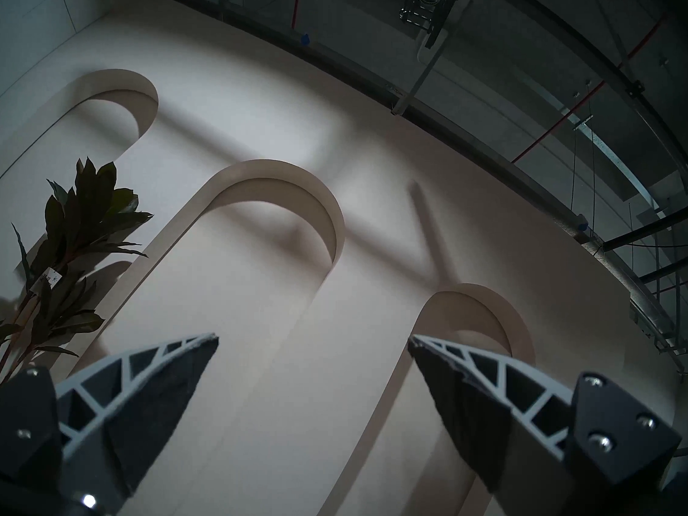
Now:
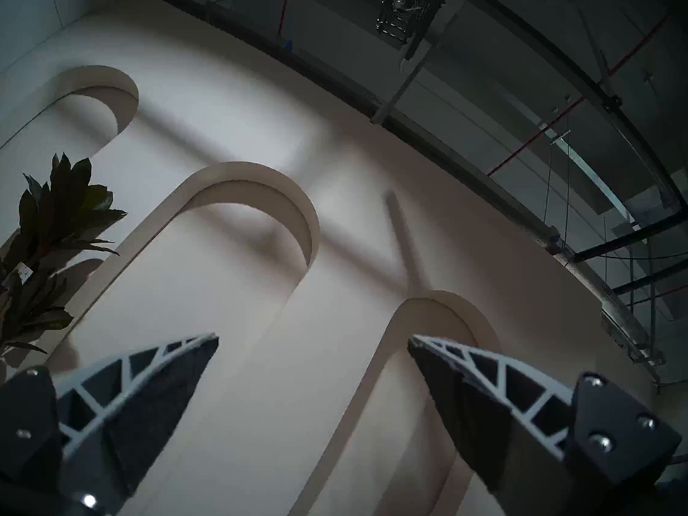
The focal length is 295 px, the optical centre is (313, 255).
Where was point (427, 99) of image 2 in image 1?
[446, 88]
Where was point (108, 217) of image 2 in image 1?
[134, 220]
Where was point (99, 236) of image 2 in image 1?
[126, 239]
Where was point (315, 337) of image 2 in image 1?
[343, 334]
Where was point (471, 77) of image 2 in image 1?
[490, 63]
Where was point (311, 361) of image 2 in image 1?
[340, 358]
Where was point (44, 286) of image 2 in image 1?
[73, 289]
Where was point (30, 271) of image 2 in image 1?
[58, 276]
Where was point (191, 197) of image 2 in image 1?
[215, 196]
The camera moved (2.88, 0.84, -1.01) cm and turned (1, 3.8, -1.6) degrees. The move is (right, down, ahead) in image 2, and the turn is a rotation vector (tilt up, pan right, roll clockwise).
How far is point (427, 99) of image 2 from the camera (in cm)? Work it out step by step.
Match in image 1: (446, 88)
Lens distortion: too large to triangulate
Estimated depth ≈ 360.1 cm
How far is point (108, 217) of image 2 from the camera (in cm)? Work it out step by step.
Match in image 1: (134, 220)
Lens distortion: too large to triangulate
Estimated depth ≈ 111.7 cm
